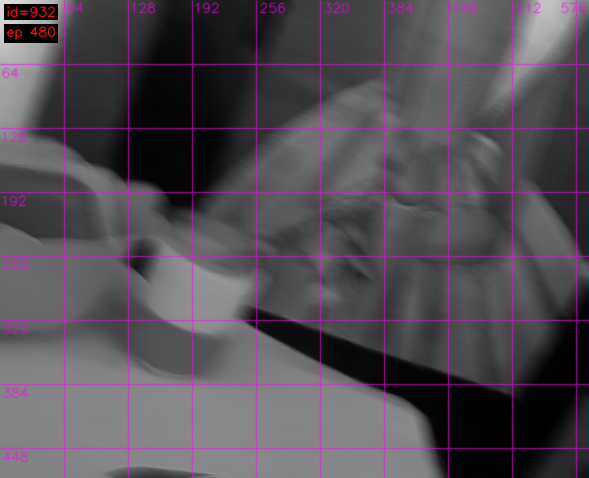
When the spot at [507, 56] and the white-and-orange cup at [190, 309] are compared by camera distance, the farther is the spot at [507, 56].
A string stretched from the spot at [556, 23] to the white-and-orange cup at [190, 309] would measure 69.2 centimetres.
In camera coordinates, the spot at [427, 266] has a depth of 94.6 centimetres.
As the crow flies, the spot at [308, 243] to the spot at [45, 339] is 48.4 centimetres.
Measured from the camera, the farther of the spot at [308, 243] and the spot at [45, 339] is the spot at [308, 243].
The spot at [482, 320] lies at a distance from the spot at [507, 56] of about 39.4 centimetres.
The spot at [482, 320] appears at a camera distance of 99.9 centimetres.
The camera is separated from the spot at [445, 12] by 82.3 centimetres.
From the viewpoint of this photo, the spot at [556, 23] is 85.6 centimetres away.
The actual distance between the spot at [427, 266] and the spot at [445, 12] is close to 35.4 centimetres.
